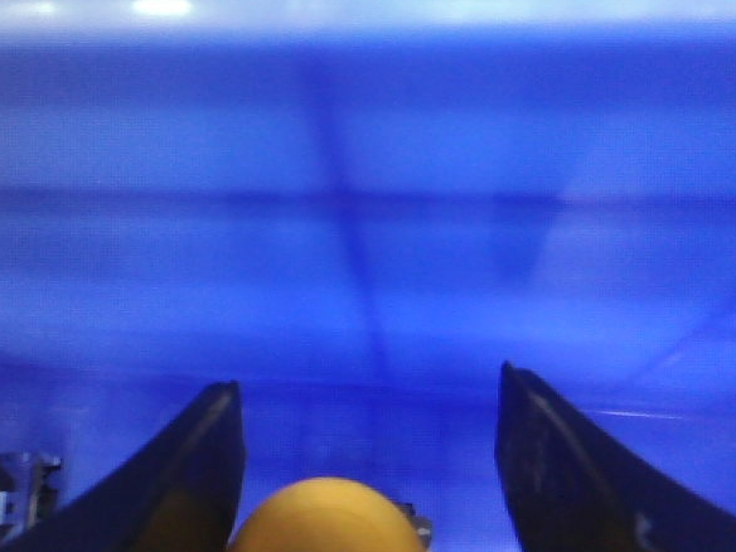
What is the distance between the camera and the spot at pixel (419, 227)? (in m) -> 0.087 metres.
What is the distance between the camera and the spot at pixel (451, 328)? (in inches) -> 5.0 inches.
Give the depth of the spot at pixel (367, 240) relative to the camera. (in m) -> 0.092 metres.
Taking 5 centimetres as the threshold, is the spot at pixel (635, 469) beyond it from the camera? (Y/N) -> Y.
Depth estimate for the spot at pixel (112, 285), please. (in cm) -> 12.0 centimetres.
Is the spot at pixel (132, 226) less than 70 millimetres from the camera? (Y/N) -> N.
